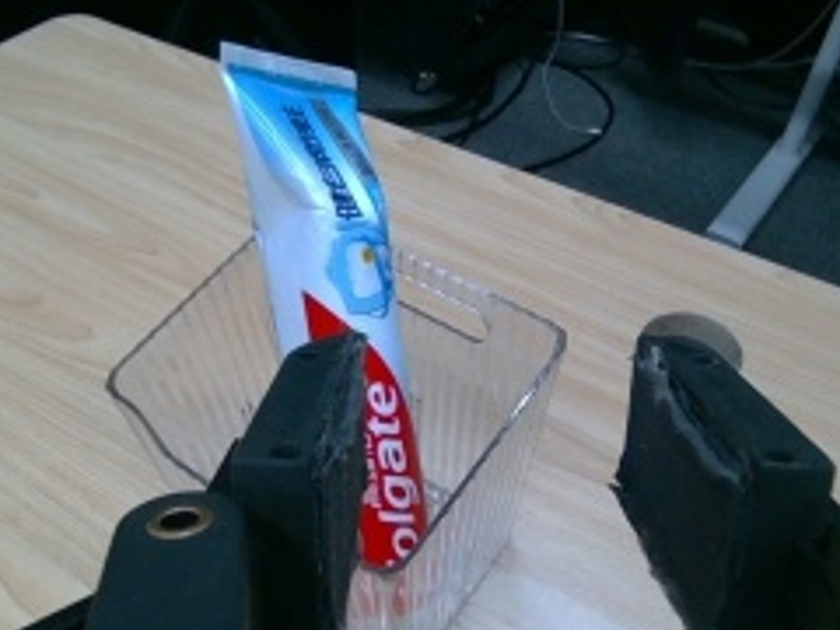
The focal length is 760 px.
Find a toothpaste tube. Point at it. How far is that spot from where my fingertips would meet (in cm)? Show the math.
Where the fingertips would meet: at (496, 415), depth ≈ 11.2 cm
Toothpaste tube: at (316, 194), depth ≈ 22.4 cm
Forward = object depth - fingertip depth = 22.4 - 11.2 = 11.2 cm
Right of the fingertips ≈ -4.4 cm
Down from the fingertips ≈ -5.8 cm
Total distance = √(forward² + right² + down²) = √(11.2² + (-4.4)² + (-5.8)²) = 13.4 cm
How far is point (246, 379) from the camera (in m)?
0.282
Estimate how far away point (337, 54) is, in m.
1.625
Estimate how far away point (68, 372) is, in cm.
36.2
